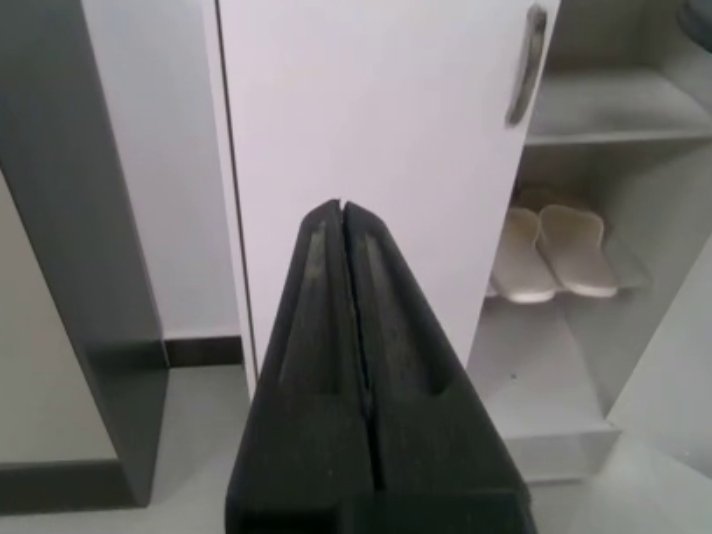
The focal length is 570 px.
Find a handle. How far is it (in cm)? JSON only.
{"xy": [536, 16], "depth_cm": 44.3}
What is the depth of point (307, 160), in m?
0.52
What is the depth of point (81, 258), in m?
0.68
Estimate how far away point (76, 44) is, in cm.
67.8
